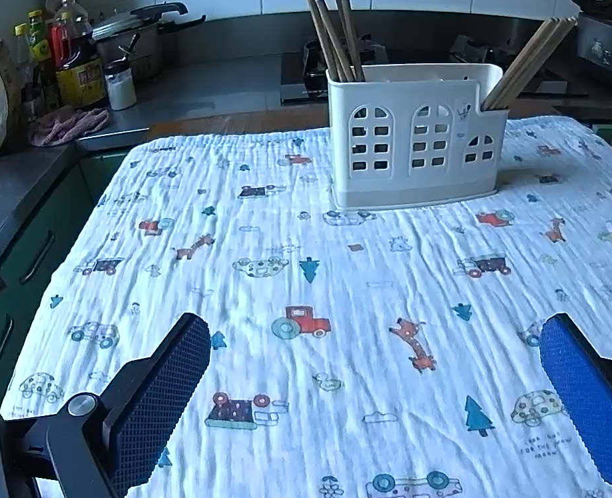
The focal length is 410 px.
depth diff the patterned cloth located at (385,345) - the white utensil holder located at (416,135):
-87 mm
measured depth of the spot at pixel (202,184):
517 mm
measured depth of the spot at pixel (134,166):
575 mm
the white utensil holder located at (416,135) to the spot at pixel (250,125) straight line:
355 mm
